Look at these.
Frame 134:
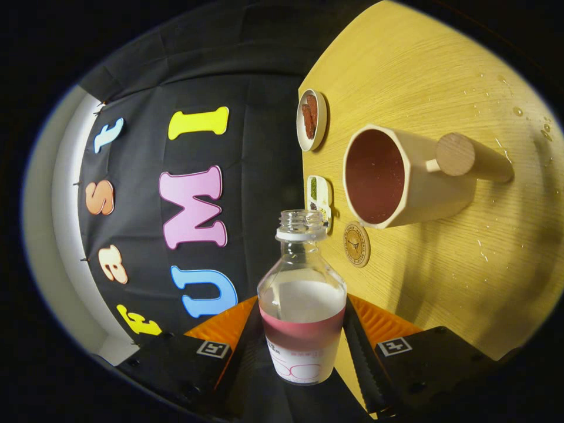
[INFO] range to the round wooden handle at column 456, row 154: 4.2 cm
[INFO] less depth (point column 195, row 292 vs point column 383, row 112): point column 383, row 112
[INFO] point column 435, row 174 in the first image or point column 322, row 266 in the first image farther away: point column 322, row 266 in the first image
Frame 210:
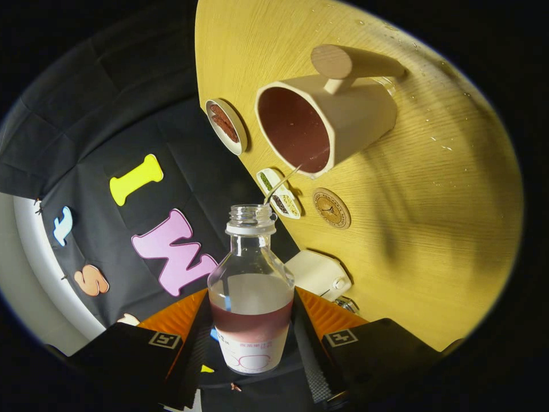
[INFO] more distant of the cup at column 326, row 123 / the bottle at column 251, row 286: the bottle
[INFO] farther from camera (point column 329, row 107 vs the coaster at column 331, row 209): the coaster at column 331, row 209
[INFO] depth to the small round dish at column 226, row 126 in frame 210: 47.2 cm
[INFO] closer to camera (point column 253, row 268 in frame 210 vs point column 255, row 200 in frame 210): point column 253, row 268 in frame 210
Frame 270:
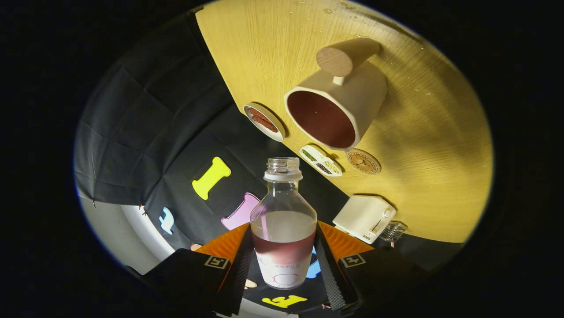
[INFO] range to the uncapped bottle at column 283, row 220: 10.3 cm
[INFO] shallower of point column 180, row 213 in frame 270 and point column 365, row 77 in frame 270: point column 365, row 77 in frame 270
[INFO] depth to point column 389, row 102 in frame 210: 9.2 cm
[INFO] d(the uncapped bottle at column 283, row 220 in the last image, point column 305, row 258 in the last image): 5.7 cm
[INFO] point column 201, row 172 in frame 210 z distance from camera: 71.3 cm
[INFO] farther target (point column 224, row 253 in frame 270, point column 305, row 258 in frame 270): point column 305, row 258 in frame 270
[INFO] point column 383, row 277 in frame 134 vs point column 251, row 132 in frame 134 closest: point column 383, row 277 in frame 134
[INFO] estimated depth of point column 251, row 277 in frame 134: 74.3 cm
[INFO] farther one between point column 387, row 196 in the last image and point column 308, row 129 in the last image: point column 387, row 196 in the last image
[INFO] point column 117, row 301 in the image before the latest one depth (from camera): 56.6 cm
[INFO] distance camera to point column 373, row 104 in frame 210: 8.2 cm
